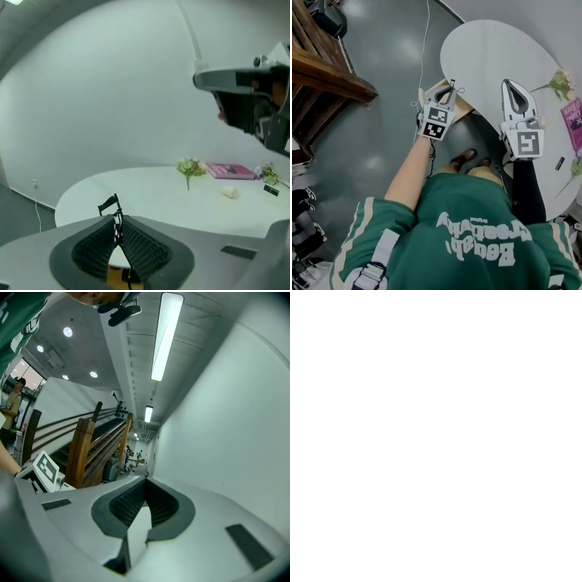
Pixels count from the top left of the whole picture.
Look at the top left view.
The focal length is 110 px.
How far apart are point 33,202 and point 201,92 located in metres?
2.210

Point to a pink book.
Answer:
(230,171)

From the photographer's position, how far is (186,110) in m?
0.673

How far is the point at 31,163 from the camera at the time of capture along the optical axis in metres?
0.905

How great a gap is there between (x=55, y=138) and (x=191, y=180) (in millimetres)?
1076

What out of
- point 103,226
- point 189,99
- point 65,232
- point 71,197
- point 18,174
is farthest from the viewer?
point 18,174

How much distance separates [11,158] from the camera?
38.18 inches

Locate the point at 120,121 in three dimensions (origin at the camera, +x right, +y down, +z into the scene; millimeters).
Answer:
(-155, -157, 727)

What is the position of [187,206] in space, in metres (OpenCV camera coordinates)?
(0.142, 0.188, 0.337)

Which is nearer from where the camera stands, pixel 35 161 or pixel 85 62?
pixel 85 62

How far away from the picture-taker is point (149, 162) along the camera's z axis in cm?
73.7

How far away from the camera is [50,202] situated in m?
0.941

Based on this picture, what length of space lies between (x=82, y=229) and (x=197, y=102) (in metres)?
0.760

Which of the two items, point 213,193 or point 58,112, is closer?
point 213,193

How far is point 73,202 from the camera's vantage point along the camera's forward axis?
30.4 cm

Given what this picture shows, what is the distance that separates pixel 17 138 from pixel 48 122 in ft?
2.476

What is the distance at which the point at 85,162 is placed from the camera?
2.627 ft

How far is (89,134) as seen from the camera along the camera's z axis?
765 millimetres
